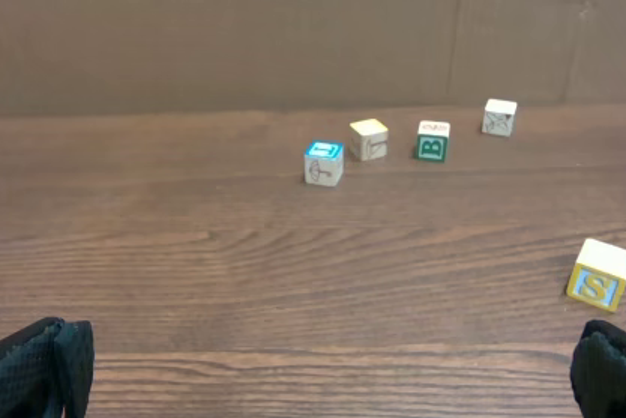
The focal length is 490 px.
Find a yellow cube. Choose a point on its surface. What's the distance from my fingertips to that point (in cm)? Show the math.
Where the fingertips would meet: at (309, 347), depth ≈ 9.5 cm
Yellow cube: at (601, 275), depth ≈ 31.0 cm
Forward = object depth - fingertip depth = 31.0 - 9.5 = 21.5 cm
Right of the fingertips ≈ 18.5 cm
Down from the fingertips ≈ 3.1 cm
Total distance = √(forward² + right² + down²) = √(21.5² + 18.5² + 3.1²) = 28.5 cm
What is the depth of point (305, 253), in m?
0.378
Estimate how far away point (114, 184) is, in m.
0.479
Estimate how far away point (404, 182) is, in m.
0.464
